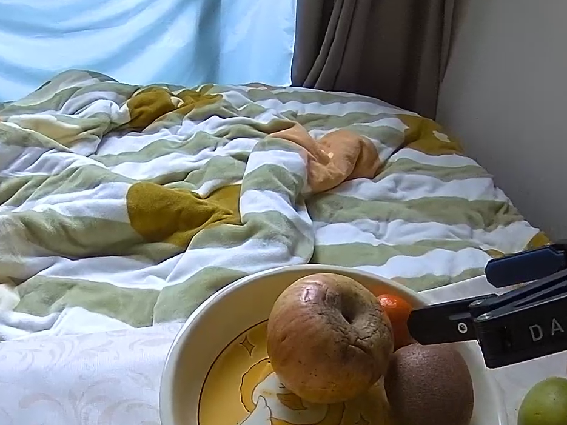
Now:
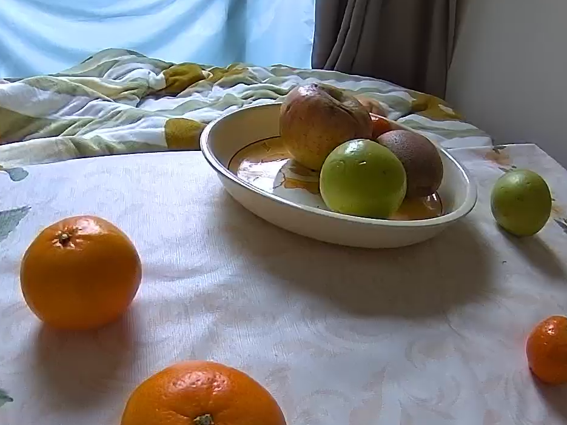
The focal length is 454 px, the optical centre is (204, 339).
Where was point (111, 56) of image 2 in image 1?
[71, 81]
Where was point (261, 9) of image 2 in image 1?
[236, 17]
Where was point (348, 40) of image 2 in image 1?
[333, 52]
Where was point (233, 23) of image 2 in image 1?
[205, 33]
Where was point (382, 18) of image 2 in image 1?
[370, 27]
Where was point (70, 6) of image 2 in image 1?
[26, 21]
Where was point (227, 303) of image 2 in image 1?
out of view
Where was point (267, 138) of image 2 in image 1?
[249, 328]
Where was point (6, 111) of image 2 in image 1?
out of view
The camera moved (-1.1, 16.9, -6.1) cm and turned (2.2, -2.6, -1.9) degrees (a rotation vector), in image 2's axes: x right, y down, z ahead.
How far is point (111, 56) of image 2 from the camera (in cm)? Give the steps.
In image 1: (71, 81)
Lens distortion: too large to triangulate
Depth ≈ 106.6 cm
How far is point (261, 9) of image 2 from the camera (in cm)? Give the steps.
In image 1: (236, 17)
Lens distortion: too large to triangulate
Depth ≈ 117.7 cm
